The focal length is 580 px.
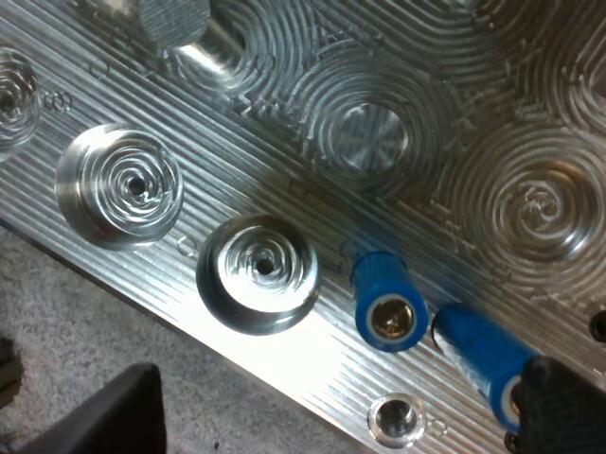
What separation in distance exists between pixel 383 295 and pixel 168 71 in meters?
0.097

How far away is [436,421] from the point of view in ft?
0.617

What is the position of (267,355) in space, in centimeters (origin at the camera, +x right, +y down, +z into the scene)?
(-1.4, 3.9, 18.9)

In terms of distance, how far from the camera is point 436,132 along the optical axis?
177mm

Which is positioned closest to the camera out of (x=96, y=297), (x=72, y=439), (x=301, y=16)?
(x=72, y=439)

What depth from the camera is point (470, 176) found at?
0.587ft

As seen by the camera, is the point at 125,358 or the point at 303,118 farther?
the point at 125,358

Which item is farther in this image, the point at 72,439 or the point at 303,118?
the point at 303,118

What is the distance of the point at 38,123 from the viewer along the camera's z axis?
183 mm

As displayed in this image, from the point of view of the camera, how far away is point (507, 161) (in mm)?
178

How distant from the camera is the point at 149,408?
9.5 centimetres

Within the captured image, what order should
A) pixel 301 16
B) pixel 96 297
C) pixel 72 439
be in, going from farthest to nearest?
pixel 96 297, pixel 301 16, pixel 72 439

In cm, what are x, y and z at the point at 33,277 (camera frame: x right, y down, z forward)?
(-11.6, 1.7, 24.3)

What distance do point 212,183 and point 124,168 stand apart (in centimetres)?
2.8

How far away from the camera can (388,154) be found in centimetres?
17.9

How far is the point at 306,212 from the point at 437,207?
1.62 inches

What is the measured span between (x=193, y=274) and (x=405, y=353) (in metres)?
0.073

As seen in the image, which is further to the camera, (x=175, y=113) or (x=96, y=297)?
(x=96, y=297)

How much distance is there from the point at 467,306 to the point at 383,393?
3.9 centimetres

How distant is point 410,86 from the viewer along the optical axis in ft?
0.575

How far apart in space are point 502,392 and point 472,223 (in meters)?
0.067

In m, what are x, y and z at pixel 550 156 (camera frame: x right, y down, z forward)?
(0.073, -0.024, 0.177)

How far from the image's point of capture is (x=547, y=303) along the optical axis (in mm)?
183
